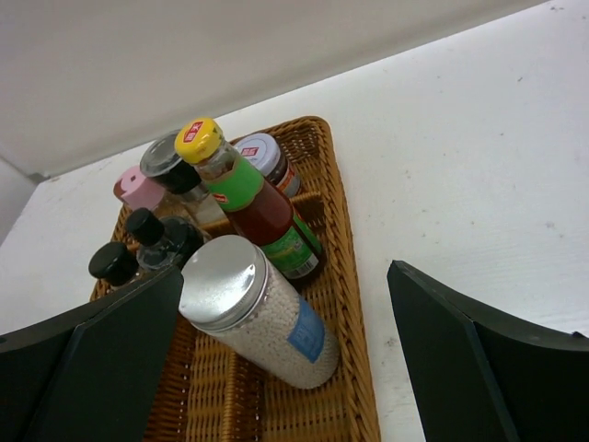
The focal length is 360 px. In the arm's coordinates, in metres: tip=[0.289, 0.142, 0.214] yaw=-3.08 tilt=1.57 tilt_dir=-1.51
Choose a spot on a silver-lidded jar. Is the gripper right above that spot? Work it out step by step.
Silver-lidded jar: pixel (237, 299)
Where the gripper would land: (390, 391)
Error right in the picture ≈ -0.047 m
Error up in the picture ≈ 0.015 m
Picture right, in the arm's axes = (cos(yaw), sin(yaw)) = (cos(-3.08), sin(-3.08)) = (-0.998, -0.062)
Picture up, in the arm's axes = (-sin(yaw), cos(yaw)) = (0.062, -0.998)
Move = error right * picture right + error up * picture up = -0.047 * (-0.998, -0.062) + 0.015 * (0.062, -0.998) = (0.048, -0.012) m
Goal = tip + move = (0.289, 0.142) + (0.048, -0.012) = (0.337, 0.130) m
Length of the move = sqrt(0.048^2 + (-0.012)^2) = 0.049 m
Lined up (within 0.02 m)? 0.049 >= 0.02, so no
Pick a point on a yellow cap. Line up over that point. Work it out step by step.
Yellow cap: pixel (199, 138)
Where the gripper would land: (390, 391)
Error right in the picture ≈ -0.060 m
Error up in the picture ≈ 0.112 m
Picture right, in the arm's axes = (cos(yaw), sin(yaw)) = (cos(-3.08), sin(-3.08)) = (-0.998, -0.062)
Picture up, in the arm's axes = (-sin(yaw), cos(yaw)) = (0.062, -0.998)
Move = error right * picture right + error up * picture up = -0.060 * (-0.998, -0.062) + 0.112 * (0.062, -0.998) = (0.067, -0.108) m
Goal = tip + move = (0.289, 0.142) + (0.067, -0.108) = (0.356, 0.034) m
Length of the move = sqrt(0.067^2 + (-0.108)^2) = 0.127 m
Lined up to begin with (within 0.02 m)? 0.127 >= 0.02, so no
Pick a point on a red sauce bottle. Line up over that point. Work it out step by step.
Red sauce bottle: pixel (262, 215)
Where the gripper would land: (390, 391)
Error right in the picture ≈ -0.056 m
Error up in the picture ≈ 0.107 m
Picture right, in the arm's axes = (cos(yaw), sin(yaw)) = (cos(-3.08), sin(-3.08)) = (-0.998, -0.062)
Picture up, in the arm's axes = (-sin(yaw), cos(yaw)) = (0.062, -0.998)
Move = error right * picture right + error up * picture up = -0.056 * (-0.998, -0.062) + 0.107 * (0.062, -0.998) = (0.063, -0.103) m
Goal = tip + move = (0.289, 0.142) + (0.063, -0.103) = (0.352, 0.039) m
Length of the move = sqrt(0.063^2 + (-0.103)^2) = 0.121 m
Lined up to begin with (within 0.02 m)? 0.121 >= 0.02, so no
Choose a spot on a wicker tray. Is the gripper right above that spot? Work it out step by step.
Wicker tray: pixel (213, 396)
Where the gripper would land: (390, 391)
Error right in the picture ≈ -0.163 m
Error up in the picture ≈ 0.011 m
Picture right, in the arm's axes = (cos(yaw), sin(yaw)) = (cos(-3.08), sin(-3.08)) = (-0.998, -0.062)
Picture up, in the arm's axes = (-sin(yaw), cos(yaw)) = (0.062, -0.998)
Move = error right * picture right + error up * picture up = -0.163 * (-0.998, -0.062) + 0.011 * (0.062, -0.998) = (0.163, -0.001) m
Goal = tip + move = (0.289, 0.142) + (0.163, -0.001) = (0.452, 0.141) m
Length of the move = sqrt(0.163^2 + (-0.001)^2) = 0.163 m
Lined up (within 0.02 m)? 0.163 >= 0.02, so no
